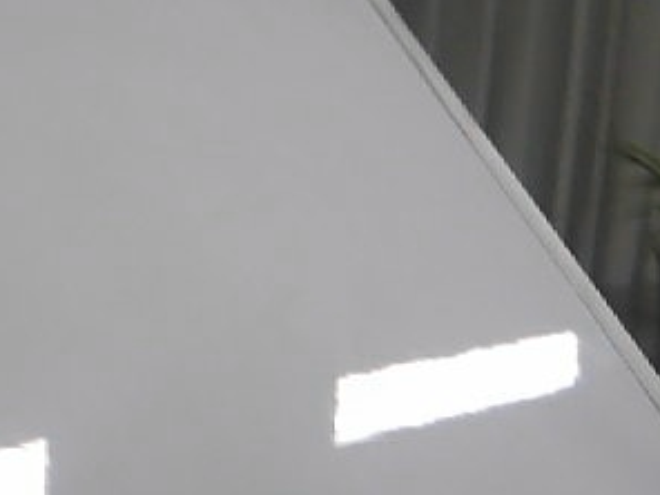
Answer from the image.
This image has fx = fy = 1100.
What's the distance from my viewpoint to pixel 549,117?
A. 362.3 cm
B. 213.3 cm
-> B.
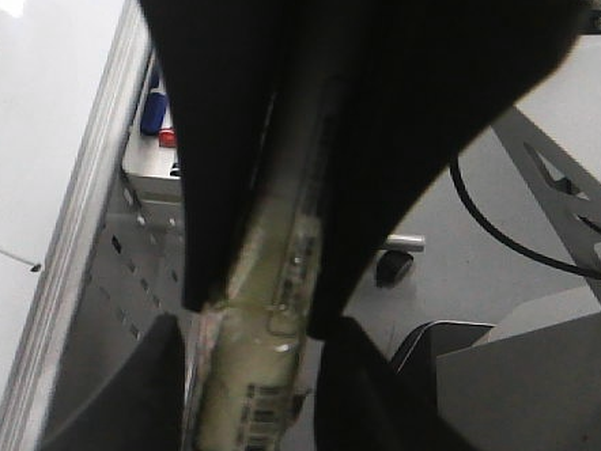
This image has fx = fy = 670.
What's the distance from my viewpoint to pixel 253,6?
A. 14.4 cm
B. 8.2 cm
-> B.
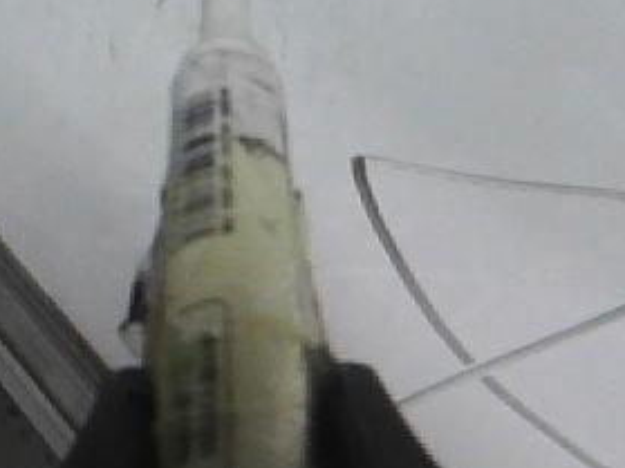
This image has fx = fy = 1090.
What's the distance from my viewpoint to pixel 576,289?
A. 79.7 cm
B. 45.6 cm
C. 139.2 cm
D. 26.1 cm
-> D.
